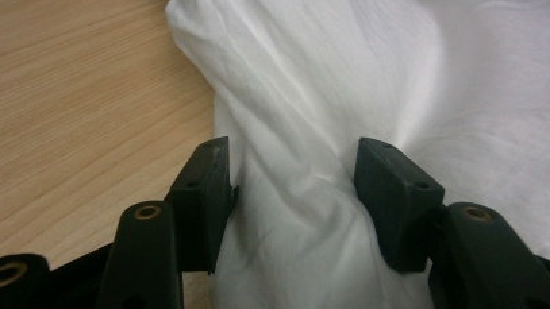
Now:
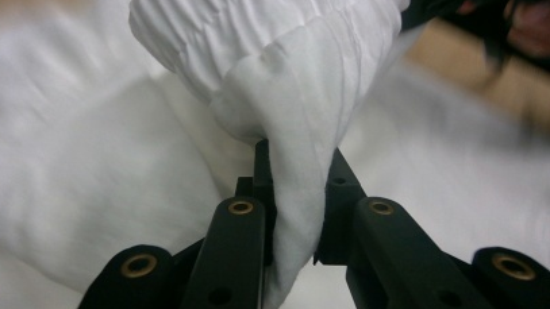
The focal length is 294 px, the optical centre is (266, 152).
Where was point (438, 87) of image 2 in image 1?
out of view
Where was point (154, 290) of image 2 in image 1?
on the gripper
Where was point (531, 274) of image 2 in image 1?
on the gripper
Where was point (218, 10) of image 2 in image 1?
out of view
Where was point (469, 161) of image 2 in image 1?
out of view
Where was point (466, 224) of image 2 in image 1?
out of view
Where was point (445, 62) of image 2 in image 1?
out of view
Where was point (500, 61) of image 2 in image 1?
out of view
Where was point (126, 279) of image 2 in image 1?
on the gripper
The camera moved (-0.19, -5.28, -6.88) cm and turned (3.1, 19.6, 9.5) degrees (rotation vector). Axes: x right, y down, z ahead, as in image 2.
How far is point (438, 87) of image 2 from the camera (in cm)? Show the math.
Same point in image 1: out of view, so can't triangulate
Depth by eye ~ 31.4 cm
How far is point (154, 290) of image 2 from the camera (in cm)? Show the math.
Same point in image 1: it moves with the camera, so can't triangulate
Depth by eye ~ 5.2 cm
